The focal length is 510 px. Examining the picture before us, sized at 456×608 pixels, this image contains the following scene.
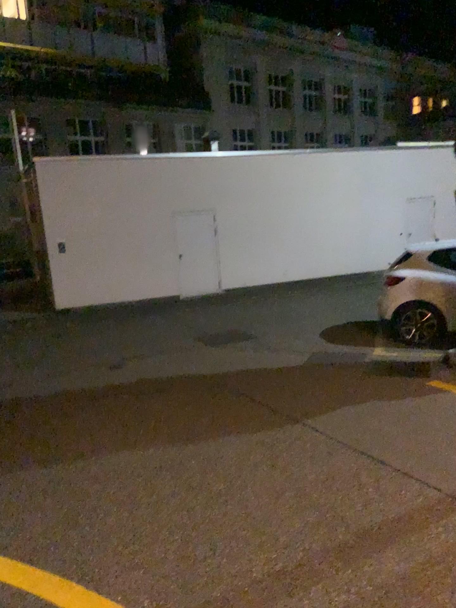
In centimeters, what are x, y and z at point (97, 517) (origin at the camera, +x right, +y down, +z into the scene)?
(-84, 142, 328)

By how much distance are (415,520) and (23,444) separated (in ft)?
10.8

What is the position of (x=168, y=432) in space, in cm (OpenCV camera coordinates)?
(-52, 121, 456)

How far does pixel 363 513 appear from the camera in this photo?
3.07 metres

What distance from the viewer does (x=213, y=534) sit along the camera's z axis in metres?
3.00

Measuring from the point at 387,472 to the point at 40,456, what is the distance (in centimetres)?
277

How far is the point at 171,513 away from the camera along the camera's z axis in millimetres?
3254

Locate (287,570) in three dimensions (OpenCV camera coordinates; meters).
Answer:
(0.32, 1.43, 2.66)

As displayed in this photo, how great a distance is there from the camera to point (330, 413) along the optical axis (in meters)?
4.64

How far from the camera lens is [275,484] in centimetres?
349

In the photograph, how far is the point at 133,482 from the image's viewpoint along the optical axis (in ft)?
12.1

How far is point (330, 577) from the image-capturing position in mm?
2588

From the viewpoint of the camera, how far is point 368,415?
450 centimetres

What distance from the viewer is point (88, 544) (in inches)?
119
